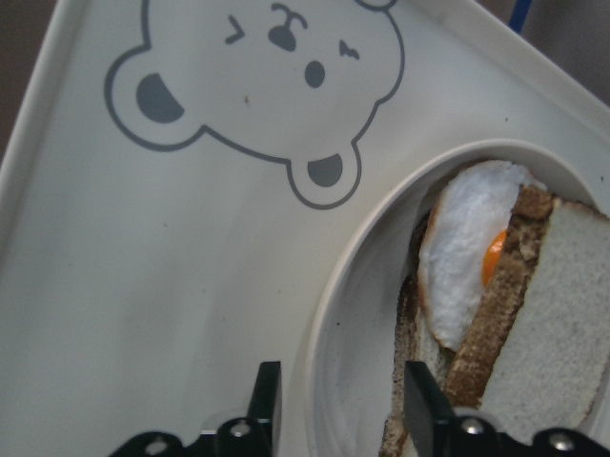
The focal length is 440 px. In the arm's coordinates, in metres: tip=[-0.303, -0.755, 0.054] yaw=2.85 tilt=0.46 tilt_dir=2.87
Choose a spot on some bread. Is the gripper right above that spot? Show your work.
Bread: pixel (524, 356)
Where the gripper would land: (284, 343)
Gap right in the image ≈ 0.097 m
Gap up in the image ≈ -0.005 m
Image right, in the arm's axes = (cos(yaw), sin(yaw)) = (cos(2.85), sin(2.85)) = (-0.958, 0.287)
Image up, in the arm's axes = (-sin(yaw), cos(yaw)) = (-0.287, -0.958)
Move = gap right × image right + gap up × image up = 0.097 × (-0.958, 0.287) + (-0.005) × (-0.287, -0.958) = (-0.091, 0.033) m
New position = tip + move = (-0.303, -0.755) + (-0.091, 0.033) = (-0.394, -0.722) m
Distance to move = √((-0.091)² + 0.033²) = 0.097 m
Lined up (within 0.02 m)? 0.097 ≥ 0.02, so no
